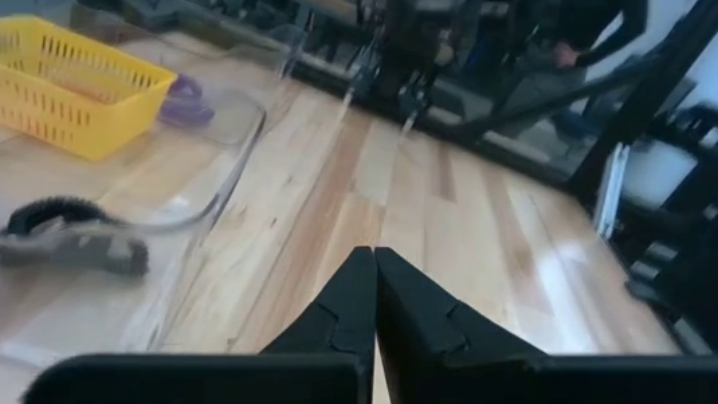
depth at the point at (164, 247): 29 cm
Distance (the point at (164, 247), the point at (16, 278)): 9 cm
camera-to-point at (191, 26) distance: 70 cm
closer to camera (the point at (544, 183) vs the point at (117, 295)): the point at (117, 295)
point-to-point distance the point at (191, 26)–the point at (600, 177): 72 cm
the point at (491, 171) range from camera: 71 cm
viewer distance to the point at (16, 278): 23 cm
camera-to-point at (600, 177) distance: 72 cm
